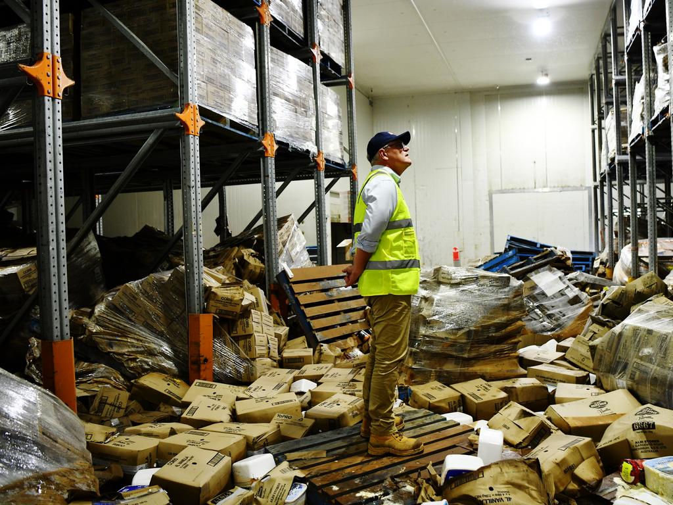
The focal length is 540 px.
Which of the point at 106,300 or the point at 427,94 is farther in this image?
the point at 427,94

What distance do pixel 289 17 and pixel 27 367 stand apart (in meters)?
4.80

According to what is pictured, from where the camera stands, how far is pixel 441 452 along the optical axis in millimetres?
3186

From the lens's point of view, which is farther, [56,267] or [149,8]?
[149,8]

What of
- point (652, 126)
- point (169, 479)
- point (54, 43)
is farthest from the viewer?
point (652, 126)

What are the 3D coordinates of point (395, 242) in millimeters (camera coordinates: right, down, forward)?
(343, -56, 3158)

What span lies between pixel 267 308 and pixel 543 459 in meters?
3.38

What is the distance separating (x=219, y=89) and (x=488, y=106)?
1319cm

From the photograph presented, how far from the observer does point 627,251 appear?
8156 millimetres

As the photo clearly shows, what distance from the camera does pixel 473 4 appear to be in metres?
10.5

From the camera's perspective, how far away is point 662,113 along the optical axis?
5.60 m

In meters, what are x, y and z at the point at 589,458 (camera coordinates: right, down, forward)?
(1.31, 1.07, 2.82)

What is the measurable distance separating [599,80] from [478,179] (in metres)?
4.47

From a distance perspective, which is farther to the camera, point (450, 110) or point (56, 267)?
point (450, 110)

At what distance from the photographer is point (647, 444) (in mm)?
2803

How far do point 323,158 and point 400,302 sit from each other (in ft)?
14.7

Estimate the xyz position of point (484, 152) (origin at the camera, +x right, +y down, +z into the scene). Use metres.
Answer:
(4.46, -3.03, 16.38)

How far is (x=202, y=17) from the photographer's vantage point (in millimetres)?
4656

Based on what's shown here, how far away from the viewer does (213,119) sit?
201 inches

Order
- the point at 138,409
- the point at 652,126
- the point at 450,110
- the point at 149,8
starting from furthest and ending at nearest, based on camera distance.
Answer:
the point at 450,110 → the point at 652,126 → the point at 149,8 → the point at 138,409

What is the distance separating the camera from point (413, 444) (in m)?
3.14

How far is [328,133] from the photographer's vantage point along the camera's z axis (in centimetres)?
767

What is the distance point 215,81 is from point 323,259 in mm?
3313
